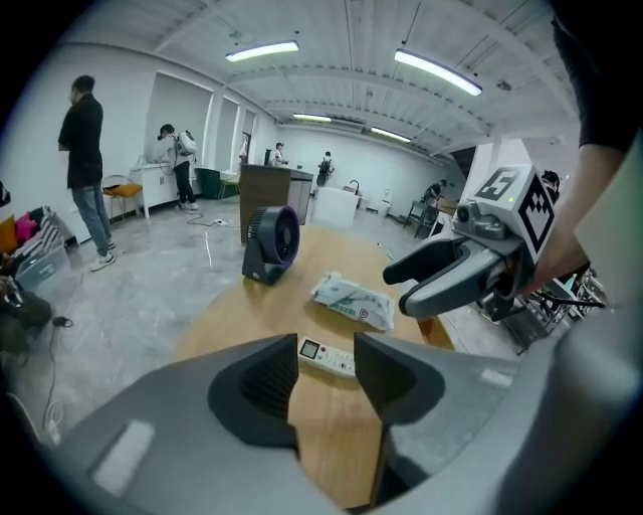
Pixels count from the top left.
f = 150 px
Query: Which is nearest the camera out of point (309, 395) and point (436, 144)?
Result: Point (309, 395) is closer to the camera.
Query: Which is nearest the camera out of point (348, 205) and point (239, 311)?
Result: Point (239, 311) is closer to the camera.
Query: Which is nearest the camera out of point (282, 218) and point (344, 324)?
Result: Point (344, 324) is closer to the camera.
Query: Point (450, 164) and point (348, 205): distance (inches)?
Result: approx 180.6 in
Query: Between point (436, 144) and point (282, 218), what's the distance (inches)?
Result: 220.2 in or so.
Query: From where this photo was taken, how far away is point (450, 164) (inches)?
Result: Around 145.9 in.
